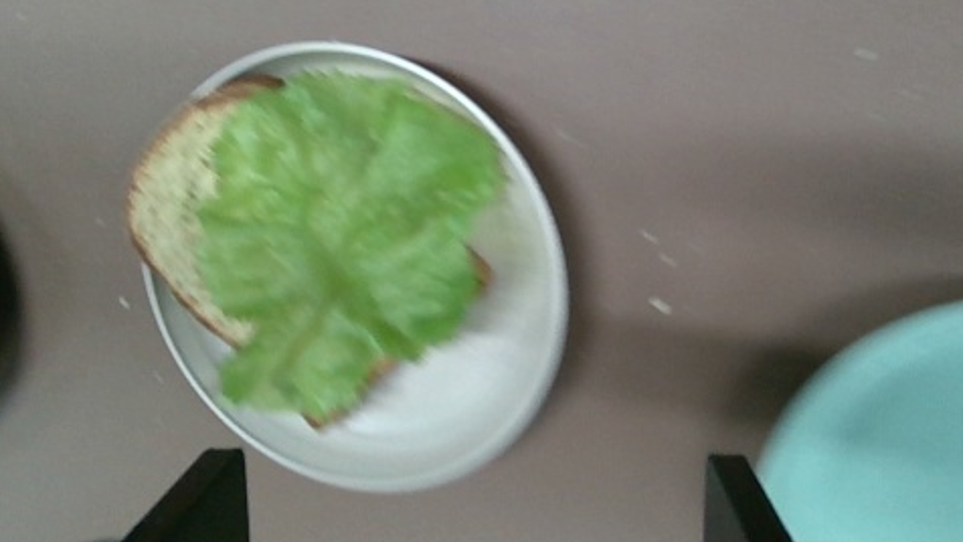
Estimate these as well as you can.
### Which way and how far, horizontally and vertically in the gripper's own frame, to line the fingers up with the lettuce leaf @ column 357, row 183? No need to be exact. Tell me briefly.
Go 6 cm left and 4 cm up.

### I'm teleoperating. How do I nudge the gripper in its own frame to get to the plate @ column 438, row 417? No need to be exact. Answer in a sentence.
The gripper should go 3 cm left, 7 cm down and 19 cm forward.

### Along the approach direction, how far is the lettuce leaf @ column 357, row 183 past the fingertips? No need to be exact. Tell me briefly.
Approximately 15 cm.

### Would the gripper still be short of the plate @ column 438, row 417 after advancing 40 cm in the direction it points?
no

